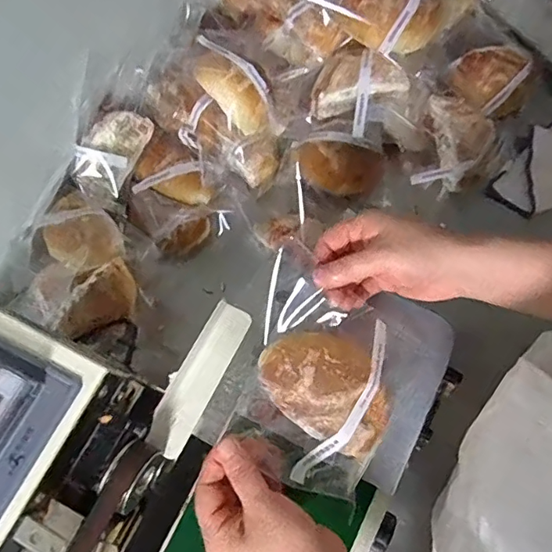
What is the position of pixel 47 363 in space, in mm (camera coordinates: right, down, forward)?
(-153, 59, 353)

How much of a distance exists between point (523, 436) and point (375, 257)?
0.499 ft

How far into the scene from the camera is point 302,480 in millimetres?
385

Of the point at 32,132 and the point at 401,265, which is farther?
the point at 32,132

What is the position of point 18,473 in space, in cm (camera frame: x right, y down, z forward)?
(-16.5, 12.7, 33.6)

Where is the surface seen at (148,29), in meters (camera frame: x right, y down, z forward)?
(-0.171, -0.333, 0.716)

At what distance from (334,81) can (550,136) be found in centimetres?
30.0

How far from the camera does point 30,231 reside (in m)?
0.600

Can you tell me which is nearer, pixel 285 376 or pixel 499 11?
pixel 285 376

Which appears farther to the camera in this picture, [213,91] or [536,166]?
[536,166]

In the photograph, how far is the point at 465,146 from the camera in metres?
0.610

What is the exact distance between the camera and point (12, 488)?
0.335 metres

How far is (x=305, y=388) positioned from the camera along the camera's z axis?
369 mm

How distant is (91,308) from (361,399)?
0.294 m

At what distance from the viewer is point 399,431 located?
17.19 inches

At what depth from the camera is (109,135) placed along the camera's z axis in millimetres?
600

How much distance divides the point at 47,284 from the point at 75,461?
263 mm

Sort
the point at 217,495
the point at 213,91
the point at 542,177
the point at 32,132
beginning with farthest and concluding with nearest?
the point at 32,132 → the point at 542,177 → the point at 213,91 → the point at 217,495

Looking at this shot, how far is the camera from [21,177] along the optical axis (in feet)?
2.422

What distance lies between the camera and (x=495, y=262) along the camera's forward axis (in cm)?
36.7

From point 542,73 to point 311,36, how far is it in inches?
12.66

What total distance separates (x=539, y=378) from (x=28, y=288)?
50.6 cm

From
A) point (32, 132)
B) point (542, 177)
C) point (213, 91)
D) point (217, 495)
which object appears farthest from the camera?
point (32, 132)
